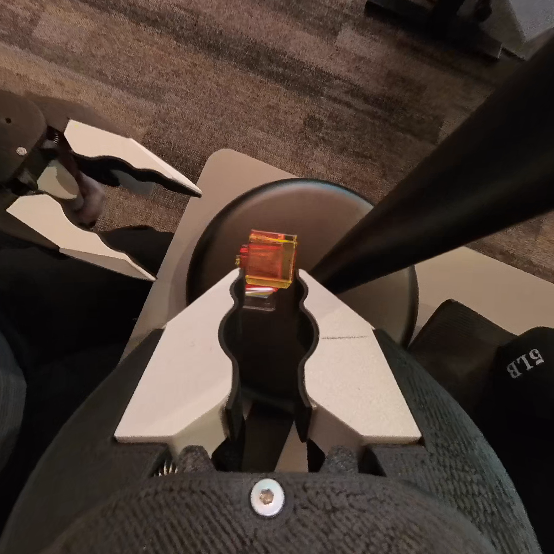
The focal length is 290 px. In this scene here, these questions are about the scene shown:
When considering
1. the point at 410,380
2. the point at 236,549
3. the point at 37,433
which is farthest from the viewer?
the point at 37,433

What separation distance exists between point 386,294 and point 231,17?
1341 mm

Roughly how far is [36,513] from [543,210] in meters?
0.116

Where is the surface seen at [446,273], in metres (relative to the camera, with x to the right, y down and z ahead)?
(0.193, -0.002, 0.334)

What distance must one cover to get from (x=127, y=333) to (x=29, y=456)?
0.197m

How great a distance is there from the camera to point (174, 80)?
1.091m

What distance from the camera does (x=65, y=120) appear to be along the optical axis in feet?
0.695

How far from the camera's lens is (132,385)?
73 mm

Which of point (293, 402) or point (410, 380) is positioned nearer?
point (410, 380)

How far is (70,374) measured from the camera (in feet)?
1.345

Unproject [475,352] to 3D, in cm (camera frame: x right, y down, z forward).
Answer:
(21.6, 8.4, 31.3)

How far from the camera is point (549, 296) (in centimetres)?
34.3

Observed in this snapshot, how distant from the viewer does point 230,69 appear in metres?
1.121

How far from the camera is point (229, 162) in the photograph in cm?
33.0

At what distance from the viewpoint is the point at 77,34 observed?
1.079 meters

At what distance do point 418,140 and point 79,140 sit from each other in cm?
124.1

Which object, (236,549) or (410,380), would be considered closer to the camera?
(236,549)

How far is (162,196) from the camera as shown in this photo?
1024 mm

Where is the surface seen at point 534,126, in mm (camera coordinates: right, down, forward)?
(45, -26, 54)

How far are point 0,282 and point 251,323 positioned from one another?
1.263 ft

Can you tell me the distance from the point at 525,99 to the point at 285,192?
25.2 centimetres

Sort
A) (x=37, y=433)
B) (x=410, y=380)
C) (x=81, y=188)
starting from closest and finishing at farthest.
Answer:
(x=410, y=380)
(x=81, y=188)
(x=37, y=433)
